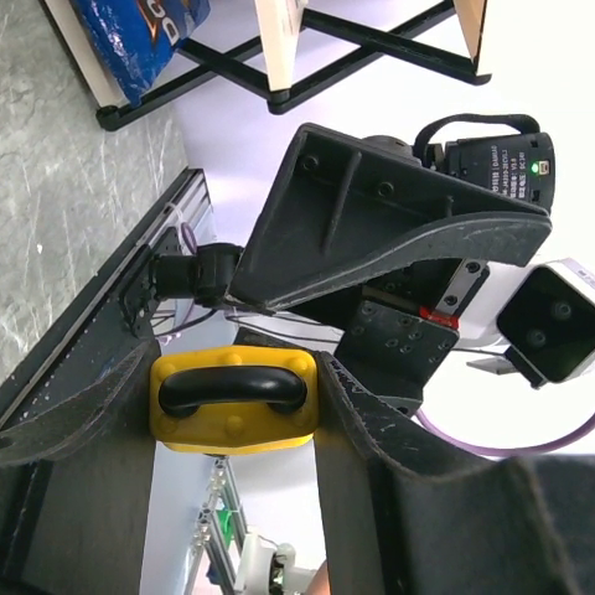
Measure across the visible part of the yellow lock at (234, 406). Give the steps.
Physical span ≈ 2.8 cm
Opposite edges: (234, 346), (234, 454)
Span in pixels = 454 - 346 = 108 px
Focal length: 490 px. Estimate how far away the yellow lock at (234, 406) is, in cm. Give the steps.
Depth = focal length * physical span / span in pixels = 490 * 2.8 / 108 = 12.7 cm
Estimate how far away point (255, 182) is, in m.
0.903
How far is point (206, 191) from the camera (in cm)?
92.1
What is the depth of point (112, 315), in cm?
59.5
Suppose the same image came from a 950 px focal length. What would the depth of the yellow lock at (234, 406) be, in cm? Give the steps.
Depth = focal length * physical span / span in pixels = 950 * 2.8 / 108 = 24.6 cm
